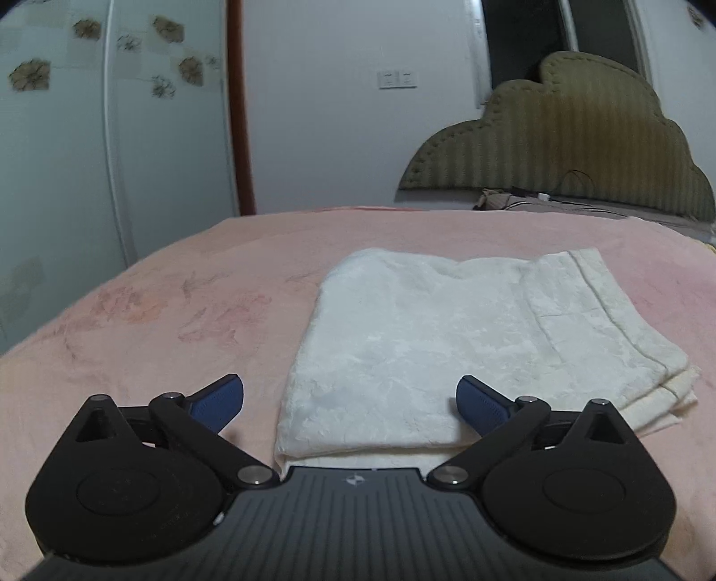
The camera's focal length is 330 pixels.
**Question:** Am I right that pixel column 519, row 288 is closer to the camera than pixel column 190, row 193, or not? (yes/no)
**Answer:** Yes.

**Question:** Estimate, in the real 3D scene, the distance from pixel column 206, row 570 to pixel column 190, row 193. A rough figure will do.
**Answer:** Somewhere around 154 cm.

**Question:** Distance from camera: which is greater, pixel column 433, row 268 or pixel column 294, row 423?
**Answer:** The farther one is pixel column 433, row 268.

**Question:** Of the two, pixel column 448, row 44 and pixel column 206, row 570, which is closest to the camera?
**Answer:** Pixel column 206, row 570, I think.

